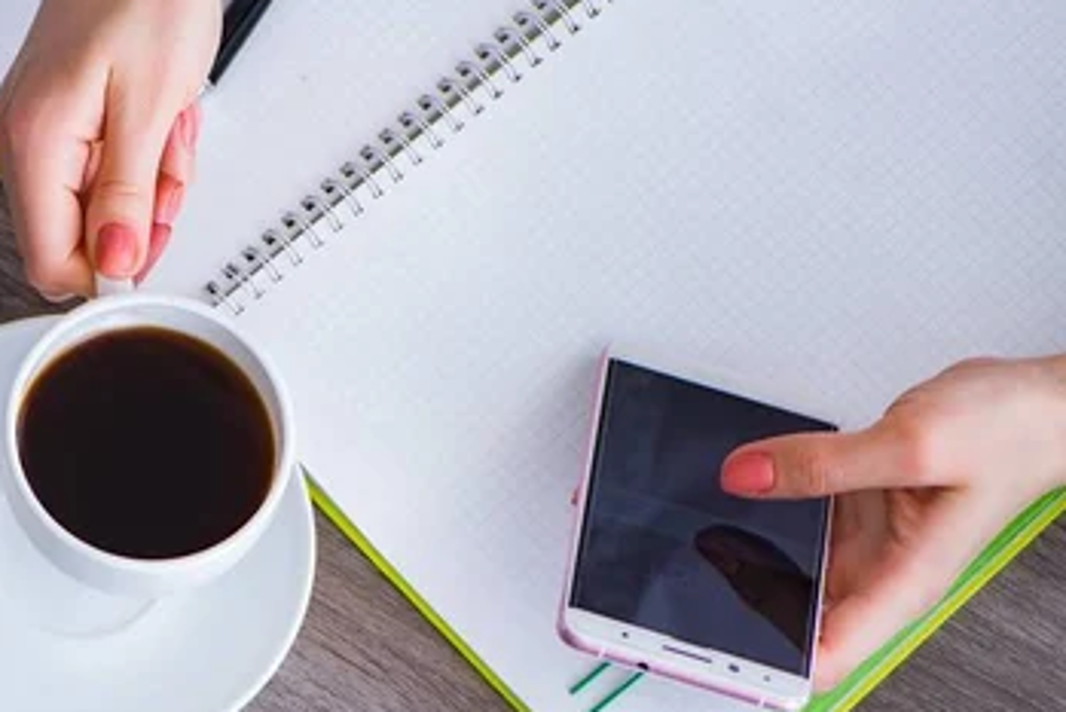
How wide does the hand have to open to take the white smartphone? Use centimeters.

~8.4 cm

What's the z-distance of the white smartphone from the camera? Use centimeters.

~100.9 cm

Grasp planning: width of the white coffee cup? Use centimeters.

~7.8 cm

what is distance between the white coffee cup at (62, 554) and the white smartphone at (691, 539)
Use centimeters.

~21.3 cm

